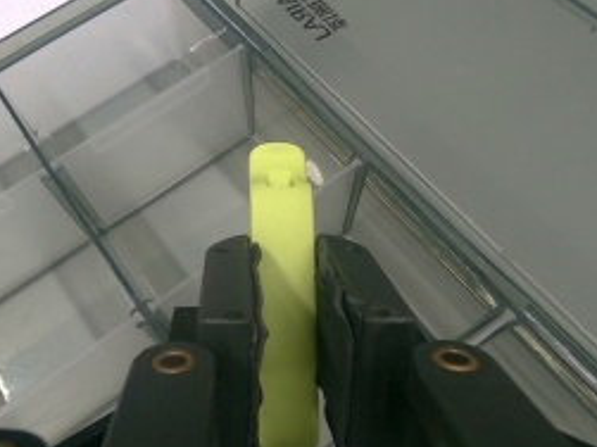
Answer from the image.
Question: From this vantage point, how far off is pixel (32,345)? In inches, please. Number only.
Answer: 5.8

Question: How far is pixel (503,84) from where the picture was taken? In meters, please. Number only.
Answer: 0.188

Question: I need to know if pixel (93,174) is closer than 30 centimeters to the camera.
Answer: Yep.

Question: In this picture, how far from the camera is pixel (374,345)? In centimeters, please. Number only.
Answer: 7.4

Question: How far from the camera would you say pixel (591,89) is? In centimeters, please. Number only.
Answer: 18.8

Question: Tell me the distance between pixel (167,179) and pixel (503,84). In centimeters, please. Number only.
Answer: 11.9

